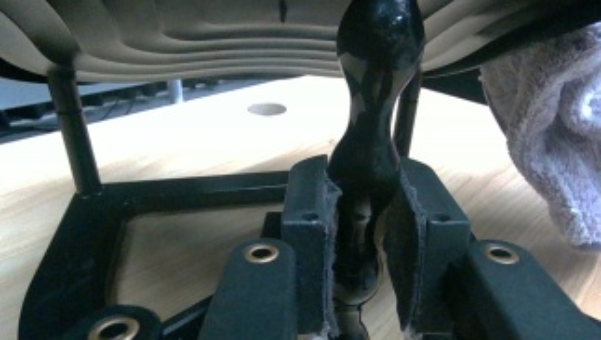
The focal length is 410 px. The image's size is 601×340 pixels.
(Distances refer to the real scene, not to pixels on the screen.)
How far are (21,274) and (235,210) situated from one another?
0.14 meters

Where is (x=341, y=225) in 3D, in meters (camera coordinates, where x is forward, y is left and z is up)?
(0.095, -0.010, -0.013)

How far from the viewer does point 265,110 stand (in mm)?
511

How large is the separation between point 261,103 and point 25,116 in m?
1.81

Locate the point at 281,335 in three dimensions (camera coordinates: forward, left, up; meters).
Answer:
(0.055, 0.002, -0.023)

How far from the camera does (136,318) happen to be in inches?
2.40

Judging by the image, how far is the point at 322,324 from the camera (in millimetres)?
81

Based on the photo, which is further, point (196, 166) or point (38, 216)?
point (196, 166)

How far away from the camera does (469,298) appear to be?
0.07 metres

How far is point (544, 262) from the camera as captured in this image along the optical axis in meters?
0.27

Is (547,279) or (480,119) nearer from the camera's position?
(547,279)

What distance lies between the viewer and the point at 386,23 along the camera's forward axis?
0.242ft

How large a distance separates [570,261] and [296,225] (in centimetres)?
27.7

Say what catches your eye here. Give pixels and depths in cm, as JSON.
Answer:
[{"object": "black turned post", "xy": [371, 130], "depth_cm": 8.6}]

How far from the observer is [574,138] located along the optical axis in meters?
0.21

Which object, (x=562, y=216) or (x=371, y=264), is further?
(x=562, y=216)

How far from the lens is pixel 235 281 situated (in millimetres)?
66

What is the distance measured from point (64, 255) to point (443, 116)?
443 mm
